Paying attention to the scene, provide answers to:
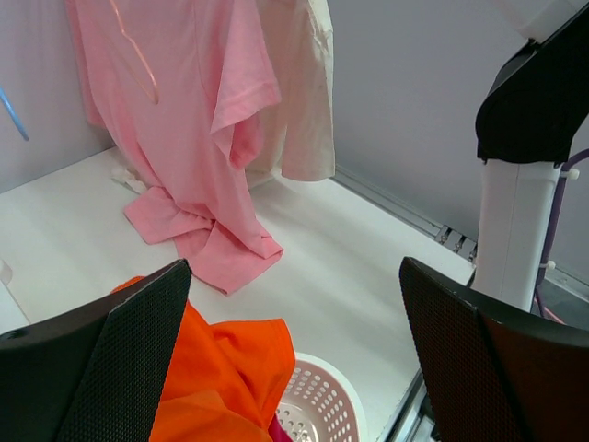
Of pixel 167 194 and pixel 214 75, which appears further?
pixel 167 194

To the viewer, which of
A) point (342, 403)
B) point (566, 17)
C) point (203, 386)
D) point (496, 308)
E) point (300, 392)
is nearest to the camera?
point (496, 308)

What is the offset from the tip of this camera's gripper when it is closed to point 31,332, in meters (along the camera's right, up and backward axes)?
(-0.055, -0.006, 0.073)

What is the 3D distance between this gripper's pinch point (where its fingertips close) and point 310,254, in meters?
0.464

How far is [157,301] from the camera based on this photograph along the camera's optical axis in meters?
0.117

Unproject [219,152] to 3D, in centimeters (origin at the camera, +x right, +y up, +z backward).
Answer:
(-10.9, 10.0, -50.3)

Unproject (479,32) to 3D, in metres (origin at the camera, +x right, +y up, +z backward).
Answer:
(0.280, 0.295, -0.549)

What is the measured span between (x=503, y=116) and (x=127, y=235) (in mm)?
553

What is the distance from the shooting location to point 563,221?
615 millimetres

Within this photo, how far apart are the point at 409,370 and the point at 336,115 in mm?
538

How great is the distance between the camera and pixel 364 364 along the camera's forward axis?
488 mm

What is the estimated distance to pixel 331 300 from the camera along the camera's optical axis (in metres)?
0.553

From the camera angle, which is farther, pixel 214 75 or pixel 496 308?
pixel 214 75

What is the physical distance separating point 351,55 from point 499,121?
50.2 cm

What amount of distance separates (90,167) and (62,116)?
100 mm

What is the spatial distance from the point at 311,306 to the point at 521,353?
0.482 m

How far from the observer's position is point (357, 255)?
62.3cm

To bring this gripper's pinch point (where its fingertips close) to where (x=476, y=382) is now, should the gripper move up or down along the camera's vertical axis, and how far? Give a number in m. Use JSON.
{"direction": "down", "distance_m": 0.021}

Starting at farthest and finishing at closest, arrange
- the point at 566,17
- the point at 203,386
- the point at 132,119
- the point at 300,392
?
the point at 132,119, the point at 300,392, the point at 203,386, the point at 566,17

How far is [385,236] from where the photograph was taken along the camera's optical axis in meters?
0.665

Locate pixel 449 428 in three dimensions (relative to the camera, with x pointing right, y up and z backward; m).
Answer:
(0.044, -0.060, -0.104)

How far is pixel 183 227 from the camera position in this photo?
1.995 ft

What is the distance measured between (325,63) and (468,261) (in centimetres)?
43.6

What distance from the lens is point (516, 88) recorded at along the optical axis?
0.250 meters

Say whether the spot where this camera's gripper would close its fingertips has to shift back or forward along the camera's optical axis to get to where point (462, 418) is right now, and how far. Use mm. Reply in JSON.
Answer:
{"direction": "back", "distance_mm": 54}

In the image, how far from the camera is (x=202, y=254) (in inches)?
22.75

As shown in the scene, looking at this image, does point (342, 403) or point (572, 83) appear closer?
point (572, 83)
